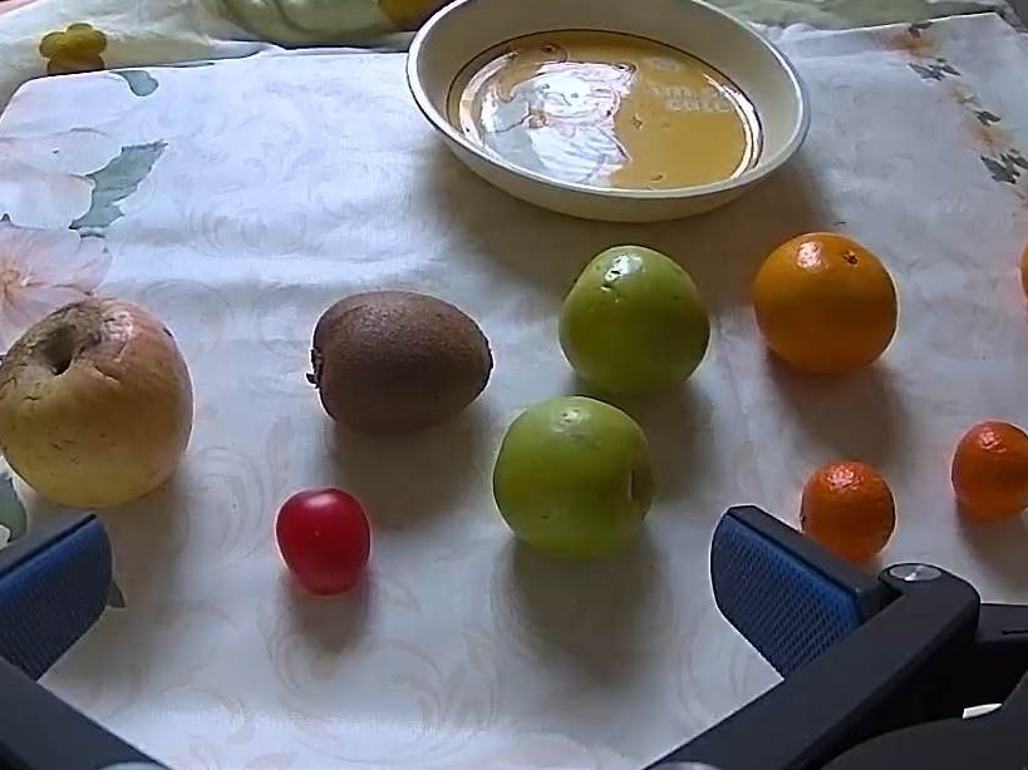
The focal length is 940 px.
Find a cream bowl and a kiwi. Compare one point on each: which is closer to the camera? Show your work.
Cream bowl: pixel (517, 9), depth ≈ 49.4 cm
Kiwi: pixel (398, 360), depth ≈ 31.1 cm
Comparison: 31.1 < 49.4
Closer to the camera: kiwi
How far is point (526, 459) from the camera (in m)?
0.276
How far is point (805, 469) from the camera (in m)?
0.314
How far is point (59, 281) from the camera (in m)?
0.387
